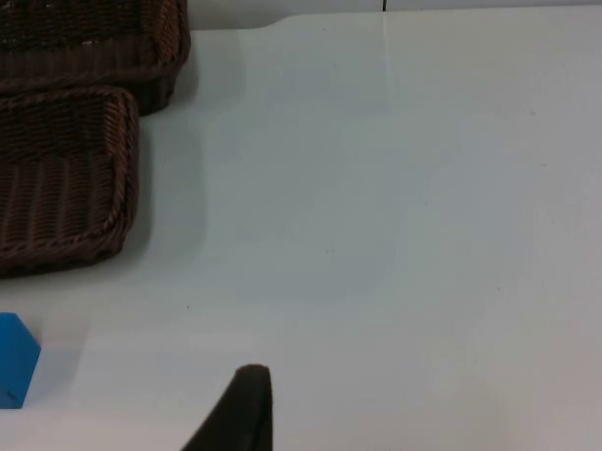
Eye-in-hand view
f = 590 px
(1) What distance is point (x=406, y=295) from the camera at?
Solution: 46.0 cm.
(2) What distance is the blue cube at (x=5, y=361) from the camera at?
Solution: 39.2 cm.
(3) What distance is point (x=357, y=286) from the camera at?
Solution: 46.7 cm.
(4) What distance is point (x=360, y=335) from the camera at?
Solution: 43.8 cm.
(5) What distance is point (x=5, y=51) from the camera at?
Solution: 68.5 cm.
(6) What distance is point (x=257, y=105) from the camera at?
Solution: 62.6 cm.
